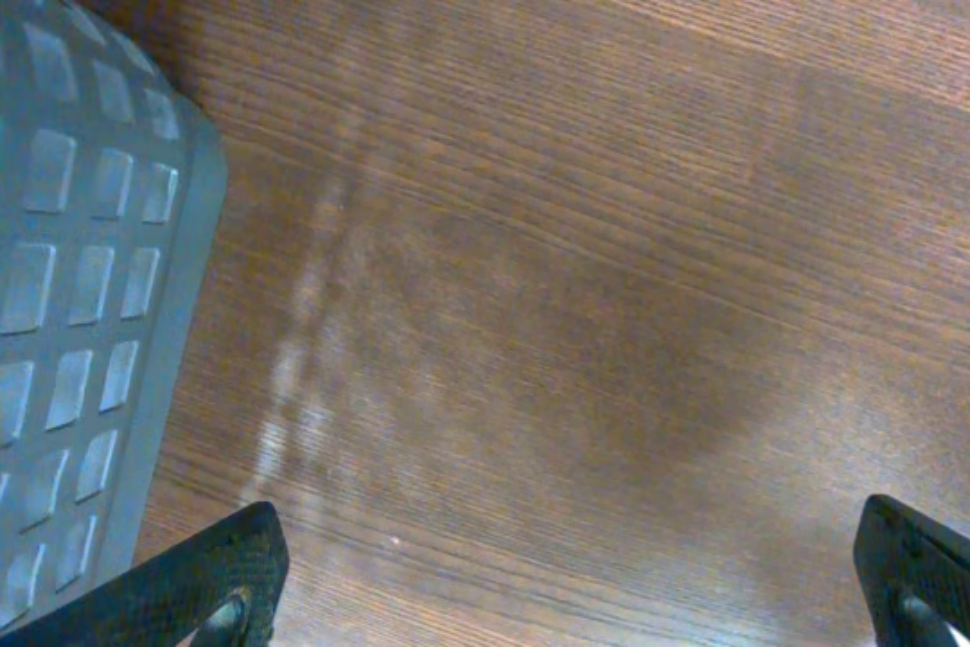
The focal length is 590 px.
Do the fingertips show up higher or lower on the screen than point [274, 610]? In the shot, the fingertips appear higher than point [274, 610].
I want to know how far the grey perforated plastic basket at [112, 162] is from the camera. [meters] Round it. The grey perforated plastic basket has a depth from the camera of 0.18 metres.
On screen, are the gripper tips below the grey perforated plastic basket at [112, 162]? Yes.
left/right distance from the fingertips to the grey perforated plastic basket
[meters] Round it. The left/right gap between the gripper fingers and the grey perforated plastic basket measures 0.15 metres to the left.
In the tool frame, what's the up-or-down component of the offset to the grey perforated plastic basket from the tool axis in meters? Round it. Aligning the fingers with the grey perforated plastic basket, as seen in the wrist camera, takes a vertical move of 0.04 metres up.
